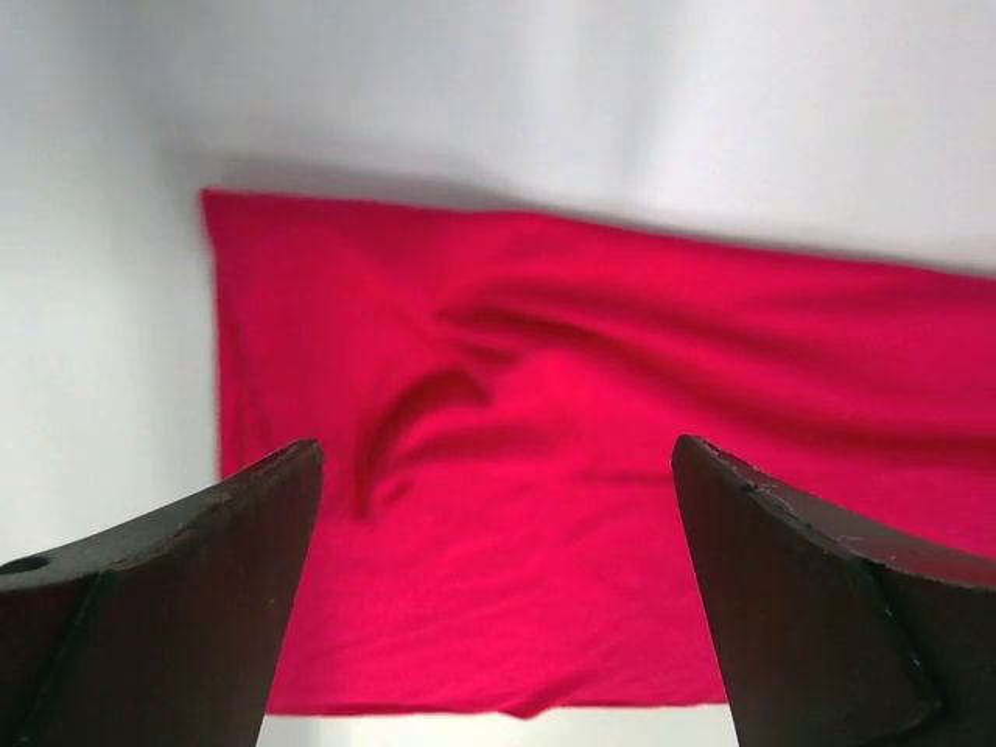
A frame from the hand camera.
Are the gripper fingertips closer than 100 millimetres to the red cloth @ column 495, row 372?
Yes.
